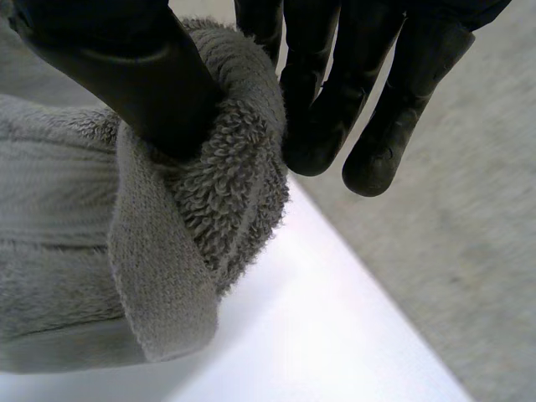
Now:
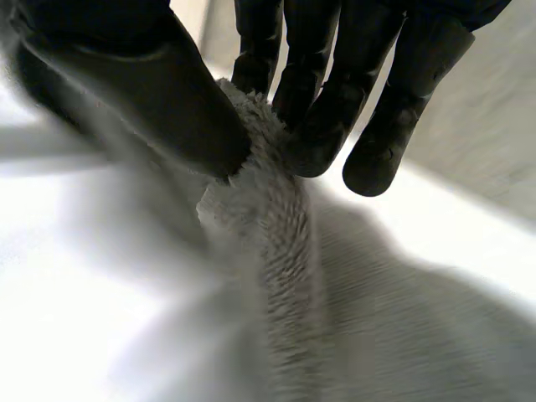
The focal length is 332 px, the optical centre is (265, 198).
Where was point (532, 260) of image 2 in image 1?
[318, 274]
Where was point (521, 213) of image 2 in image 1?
[347, 231]
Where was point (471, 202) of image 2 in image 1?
[310, 208]
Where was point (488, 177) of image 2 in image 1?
[334, 191]
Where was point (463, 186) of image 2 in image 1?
[312, 192]
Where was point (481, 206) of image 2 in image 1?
[318, 215]
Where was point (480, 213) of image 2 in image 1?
[309, 221]
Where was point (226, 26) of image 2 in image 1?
out of view
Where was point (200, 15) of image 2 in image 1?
out of view
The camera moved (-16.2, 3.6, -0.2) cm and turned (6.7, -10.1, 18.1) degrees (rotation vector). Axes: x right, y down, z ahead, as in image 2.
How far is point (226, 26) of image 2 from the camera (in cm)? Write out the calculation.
Same point in image 1: out of view, so can't triangulate
Depth ~ 83.1 cm
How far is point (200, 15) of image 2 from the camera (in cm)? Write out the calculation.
Same point in image 1: out of view, so can't triangulate
Depth ~ 84.3 cm
